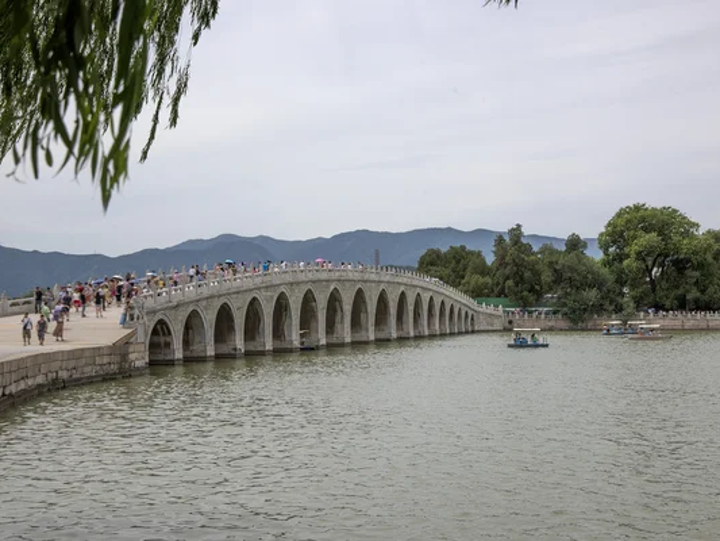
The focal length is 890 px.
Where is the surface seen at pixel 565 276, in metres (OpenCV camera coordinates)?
(17.98, 0.53, 78.47)

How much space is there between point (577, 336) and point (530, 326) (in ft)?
41.3

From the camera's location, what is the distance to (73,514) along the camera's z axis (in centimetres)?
1187

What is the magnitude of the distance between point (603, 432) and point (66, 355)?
13655 millimetres

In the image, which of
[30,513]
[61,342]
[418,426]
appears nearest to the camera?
[30,513]

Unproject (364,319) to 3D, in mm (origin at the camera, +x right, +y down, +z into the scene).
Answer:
(243, 2980, 54064)

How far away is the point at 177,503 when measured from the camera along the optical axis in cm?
1256

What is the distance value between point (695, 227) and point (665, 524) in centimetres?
7055

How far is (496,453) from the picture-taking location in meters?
16.2

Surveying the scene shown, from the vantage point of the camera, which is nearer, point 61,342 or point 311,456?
point 311,456

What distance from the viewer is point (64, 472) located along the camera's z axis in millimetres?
14319

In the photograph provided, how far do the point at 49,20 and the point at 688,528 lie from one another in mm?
9529

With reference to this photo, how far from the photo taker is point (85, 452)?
15943mm

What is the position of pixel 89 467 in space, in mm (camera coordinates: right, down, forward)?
(-4460, 3245, 14750)

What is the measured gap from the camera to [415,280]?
61.9 metres

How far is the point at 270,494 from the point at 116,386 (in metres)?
12.7

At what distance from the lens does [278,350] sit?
42.5 metres

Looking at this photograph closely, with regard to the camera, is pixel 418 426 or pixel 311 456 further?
pixel 418 426

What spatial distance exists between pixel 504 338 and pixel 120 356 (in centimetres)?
4052

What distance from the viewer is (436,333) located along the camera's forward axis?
225 ft

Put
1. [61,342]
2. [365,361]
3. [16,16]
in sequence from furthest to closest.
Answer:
[365,361] → [61,342] → [16,16]

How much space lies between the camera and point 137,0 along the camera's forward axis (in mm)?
3919

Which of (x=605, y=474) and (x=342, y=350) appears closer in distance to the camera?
(x=605, y=474)
